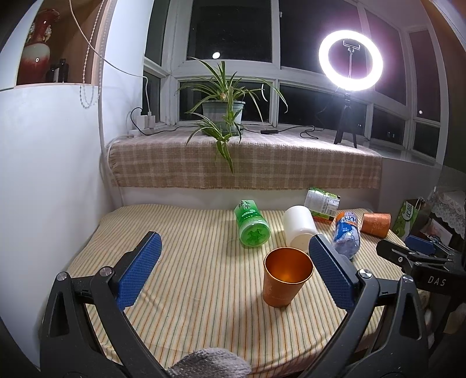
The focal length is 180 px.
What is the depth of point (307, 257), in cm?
23.7
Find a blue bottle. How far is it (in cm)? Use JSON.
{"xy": [347, 242], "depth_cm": 30.5}
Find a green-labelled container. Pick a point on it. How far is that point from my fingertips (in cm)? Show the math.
Where the fingertips would meet: at (232, 231), depth ≈ 13.1 cm
Green-labelled container: at (254, 230), depth ≈ 36.2 cm
Ahead = object depth − fingertip depth = 36.2 − 13.1 = 23.1 cm
Right of the fingertips ≈ 4.6 cm
Down from the fingertips ≈ 6.0 cm
Total distance = √(ahead² + right² + down²) = √(23.1² + 4.6² + 6.0²) = 24.3 cm
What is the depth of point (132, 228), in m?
0.408
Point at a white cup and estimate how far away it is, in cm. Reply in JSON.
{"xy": [300, 228], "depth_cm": 33.5}
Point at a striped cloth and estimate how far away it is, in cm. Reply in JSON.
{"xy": [199, 298], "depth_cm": 25.2}
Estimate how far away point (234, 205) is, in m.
0.548
